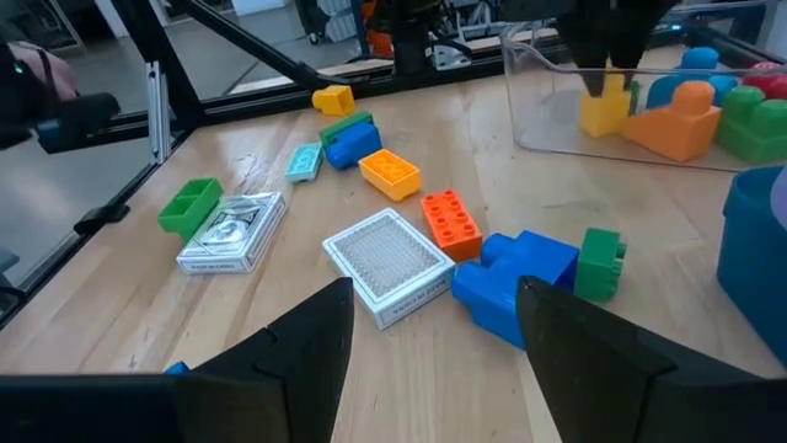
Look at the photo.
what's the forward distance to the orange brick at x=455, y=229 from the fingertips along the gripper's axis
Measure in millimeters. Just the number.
180
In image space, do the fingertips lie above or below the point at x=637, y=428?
above
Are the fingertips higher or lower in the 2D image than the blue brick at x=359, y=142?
lower
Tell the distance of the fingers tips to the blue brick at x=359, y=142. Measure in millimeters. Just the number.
337
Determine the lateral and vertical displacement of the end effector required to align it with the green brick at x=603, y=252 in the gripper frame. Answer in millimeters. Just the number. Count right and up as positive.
(114, -44)
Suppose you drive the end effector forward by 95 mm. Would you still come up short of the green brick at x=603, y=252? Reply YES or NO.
YES
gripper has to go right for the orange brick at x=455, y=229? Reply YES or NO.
YES
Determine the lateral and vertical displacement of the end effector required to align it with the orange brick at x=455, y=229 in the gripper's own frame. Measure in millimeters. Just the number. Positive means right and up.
(34, -52)
